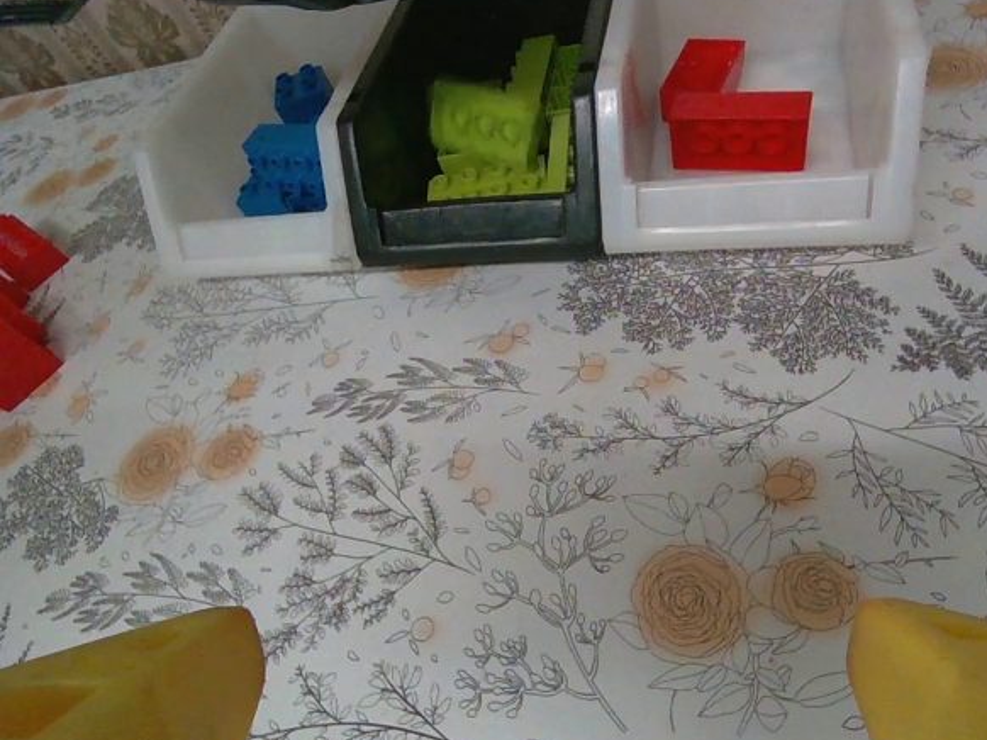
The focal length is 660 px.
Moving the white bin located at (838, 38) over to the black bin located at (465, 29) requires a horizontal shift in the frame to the left.
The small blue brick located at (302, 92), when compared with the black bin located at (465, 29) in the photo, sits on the left.
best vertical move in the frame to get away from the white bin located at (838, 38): down
